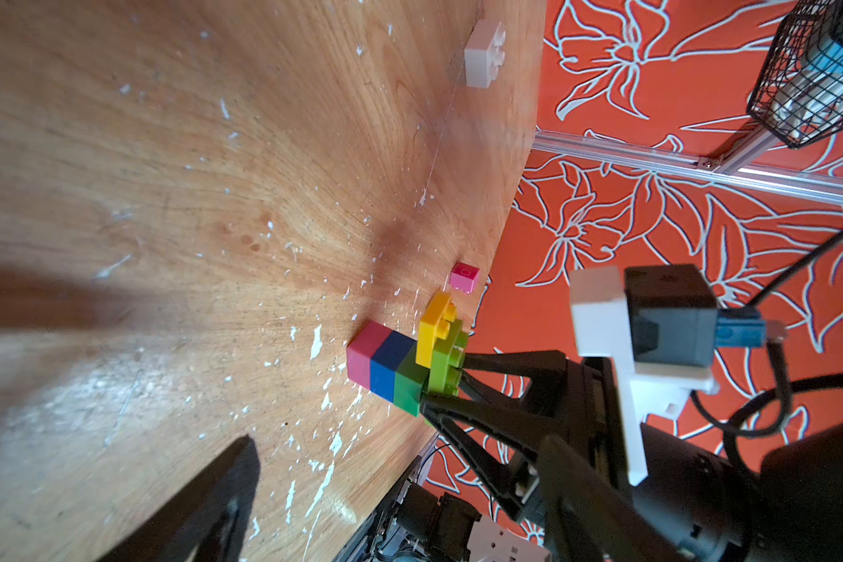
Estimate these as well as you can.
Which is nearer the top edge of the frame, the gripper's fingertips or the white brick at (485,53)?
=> The white brick at (485,53)
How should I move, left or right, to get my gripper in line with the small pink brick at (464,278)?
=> right
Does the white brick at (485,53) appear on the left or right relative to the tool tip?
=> right
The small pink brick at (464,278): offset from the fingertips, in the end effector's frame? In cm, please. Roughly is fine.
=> right: 9, down: 10 and forward: 30
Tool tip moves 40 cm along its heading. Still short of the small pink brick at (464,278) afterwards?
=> No
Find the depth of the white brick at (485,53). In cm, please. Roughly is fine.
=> 24
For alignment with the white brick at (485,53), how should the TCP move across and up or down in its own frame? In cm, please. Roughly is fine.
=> right: 7 and up: 12
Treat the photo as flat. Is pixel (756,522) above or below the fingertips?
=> Below
